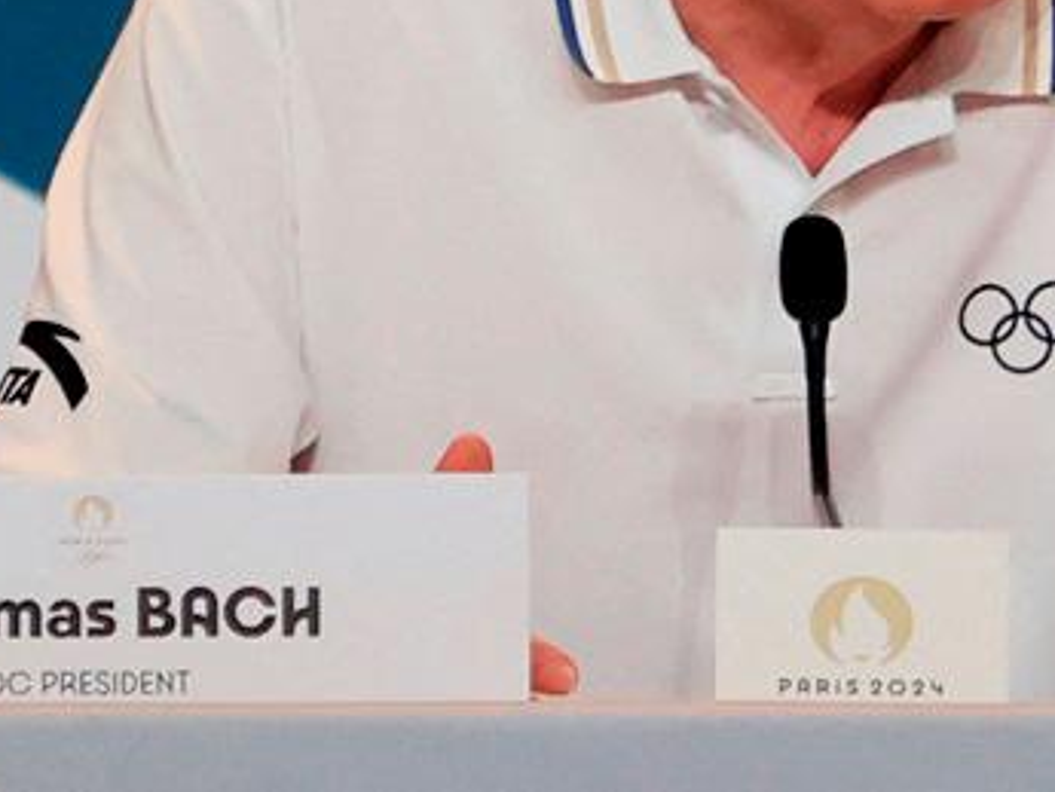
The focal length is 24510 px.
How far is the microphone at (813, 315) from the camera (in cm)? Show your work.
Edge pixels: (817, 214), (817, 521)
Real size parallel to the image plane ≈ 11.0 cm
Size in pixels = 521 - 214 = 307 px
Depth = focal length · real size / size in pixels = 24510 · 11.0 / 307 = 878.2 cm
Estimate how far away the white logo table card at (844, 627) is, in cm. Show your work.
Edge pixels: (714, 616), (1012, 616)
Real size parallel to the image plane ≈ 10.3 cm
Size in pixels = 1012 - 714 = 298 px
Depth = focal length · real size / size in pixels = 24510 · 10.3 / 298 = 847.2 cm
